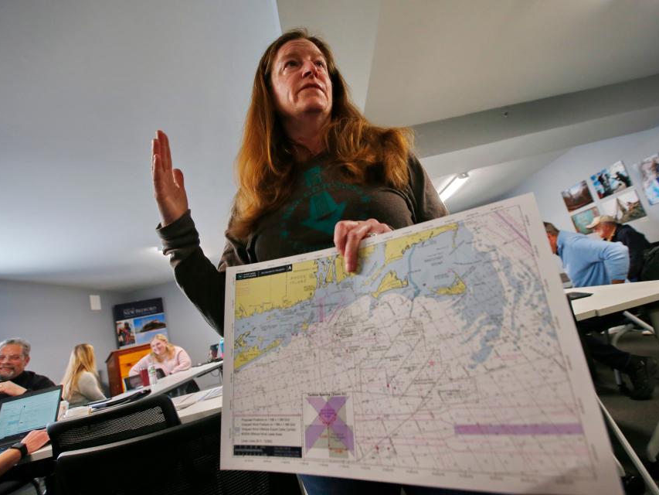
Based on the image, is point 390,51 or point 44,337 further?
point 44,337

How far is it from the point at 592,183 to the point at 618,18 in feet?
12.0

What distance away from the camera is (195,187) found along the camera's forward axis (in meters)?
3.71

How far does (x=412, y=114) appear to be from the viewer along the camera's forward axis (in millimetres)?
3424

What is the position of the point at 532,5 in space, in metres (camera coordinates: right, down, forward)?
(1.55, -1.86, 2.37)

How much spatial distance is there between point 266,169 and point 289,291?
436 mm

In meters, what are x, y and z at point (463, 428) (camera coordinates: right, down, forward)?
(0.18, 0.24, 0.40)

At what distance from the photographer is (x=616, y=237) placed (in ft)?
15.3

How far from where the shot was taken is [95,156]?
8.67 ft

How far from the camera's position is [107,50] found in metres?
1.82

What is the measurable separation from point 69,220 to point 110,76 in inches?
98.8

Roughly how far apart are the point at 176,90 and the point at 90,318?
6871 millimetres

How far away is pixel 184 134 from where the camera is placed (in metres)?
2.73

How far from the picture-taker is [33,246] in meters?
4.03

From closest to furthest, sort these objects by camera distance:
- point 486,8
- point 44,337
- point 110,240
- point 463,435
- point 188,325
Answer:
1. point 463,435
2. point 486,8
3. point 110,240
4. point 44,337
5. point 188,325

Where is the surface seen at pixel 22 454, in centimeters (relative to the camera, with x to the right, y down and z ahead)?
(-168, 113, 155)

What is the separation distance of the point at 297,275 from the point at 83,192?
146 inches

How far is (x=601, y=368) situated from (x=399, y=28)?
13.3 feet

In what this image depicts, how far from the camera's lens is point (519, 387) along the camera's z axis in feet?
1.28

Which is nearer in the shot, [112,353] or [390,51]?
[390,51]

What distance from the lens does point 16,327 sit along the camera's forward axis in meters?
5.00

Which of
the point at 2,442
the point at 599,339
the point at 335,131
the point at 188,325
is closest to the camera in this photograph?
the point at 335,131

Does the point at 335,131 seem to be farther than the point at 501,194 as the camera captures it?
No
